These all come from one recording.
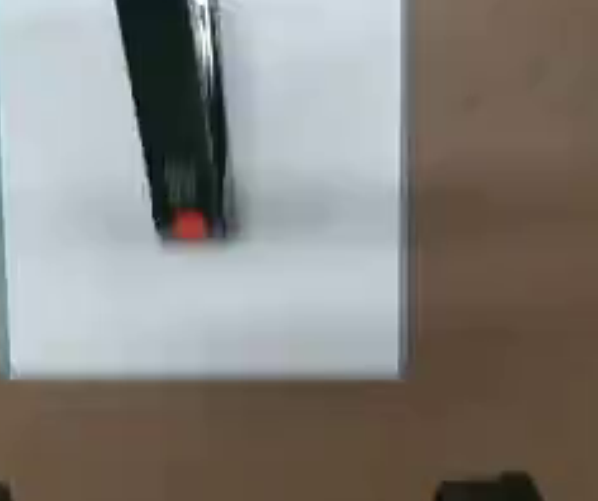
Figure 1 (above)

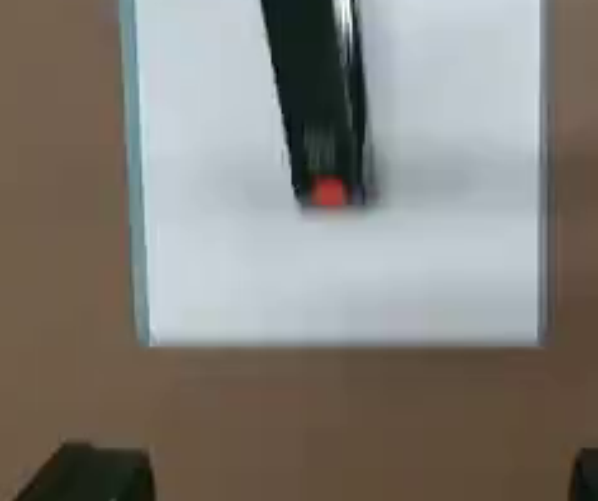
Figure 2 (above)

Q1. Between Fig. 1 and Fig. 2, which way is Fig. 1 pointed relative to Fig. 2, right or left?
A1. right

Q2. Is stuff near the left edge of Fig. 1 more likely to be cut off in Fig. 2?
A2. no

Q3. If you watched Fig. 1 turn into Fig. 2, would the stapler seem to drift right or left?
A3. right

